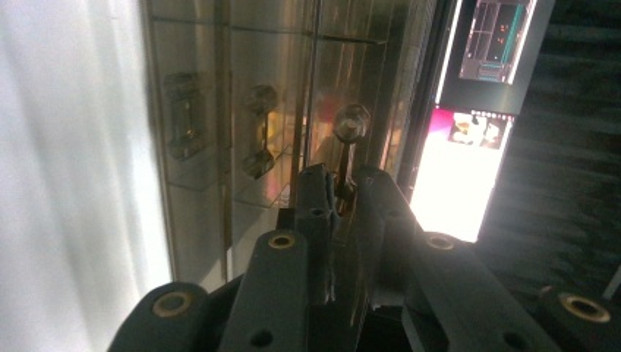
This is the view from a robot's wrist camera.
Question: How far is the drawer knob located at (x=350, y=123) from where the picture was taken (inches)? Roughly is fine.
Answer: 4

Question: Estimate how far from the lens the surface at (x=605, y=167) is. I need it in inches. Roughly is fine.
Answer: 64

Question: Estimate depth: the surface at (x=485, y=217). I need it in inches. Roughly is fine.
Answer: 73

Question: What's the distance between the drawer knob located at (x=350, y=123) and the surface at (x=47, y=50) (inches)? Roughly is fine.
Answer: 4

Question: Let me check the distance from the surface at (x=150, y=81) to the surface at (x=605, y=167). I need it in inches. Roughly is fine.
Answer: 86

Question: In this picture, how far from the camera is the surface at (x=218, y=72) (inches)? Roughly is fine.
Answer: 5

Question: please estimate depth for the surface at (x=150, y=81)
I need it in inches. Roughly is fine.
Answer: 5

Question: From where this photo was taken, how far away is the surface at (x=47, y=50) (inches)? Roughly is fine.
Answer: 4

